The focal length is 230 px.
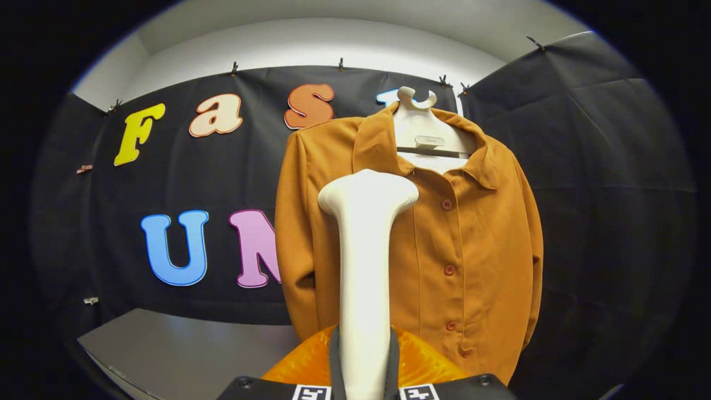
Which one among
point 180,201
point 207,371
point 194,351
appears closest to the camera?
point 207,371

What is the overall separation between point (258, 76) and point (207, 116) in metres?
0.309

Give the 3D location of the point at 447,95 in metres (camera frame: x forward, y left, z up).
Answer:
(1.135, -0.508, 0.711)

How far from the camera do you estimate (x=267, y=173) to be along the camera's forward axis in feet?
2.635

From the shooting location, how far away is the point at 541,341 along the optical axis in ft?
1.522

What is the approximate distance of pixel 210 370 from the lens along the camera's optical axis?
0.203 meters

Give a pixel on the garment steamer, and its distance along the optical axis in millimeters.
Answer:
(365, 276), 123 millimeters

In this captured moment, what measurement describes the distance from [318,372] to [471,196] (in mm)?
313

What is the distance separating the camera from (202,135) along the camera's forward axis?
2.456ft

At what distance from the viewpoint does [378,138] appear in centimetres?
29.8

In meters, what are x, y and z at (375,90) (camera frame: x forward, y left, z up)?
(0.993, -0.089, 0.607)

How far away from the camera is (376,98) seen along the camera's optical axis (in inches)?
38.62

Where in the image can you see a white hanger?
(422, 132)

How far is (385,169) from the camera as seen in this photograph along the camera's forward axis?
28.9 cm

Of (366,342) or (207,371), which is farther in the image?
(207,371)

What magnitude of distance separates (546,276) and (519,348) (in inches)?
18.49

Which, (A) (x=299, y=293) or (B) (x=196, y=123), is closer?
(A) (x=299, y=293)

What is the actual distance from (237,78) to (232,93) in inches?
4.42

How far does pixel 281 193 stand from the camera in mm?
297
